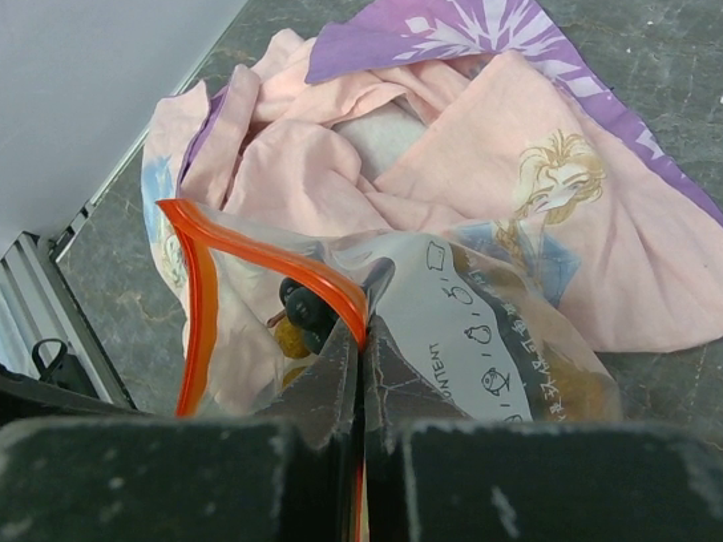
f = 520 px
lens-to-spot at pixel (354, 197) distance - 38.4 cm
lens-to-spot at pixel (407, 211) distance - 37.7 cm
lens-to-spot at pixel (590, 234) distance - 29.8 cm
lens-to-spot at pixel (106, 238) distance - 57.9 cm
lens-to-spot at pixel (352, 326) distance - 12.7 cm
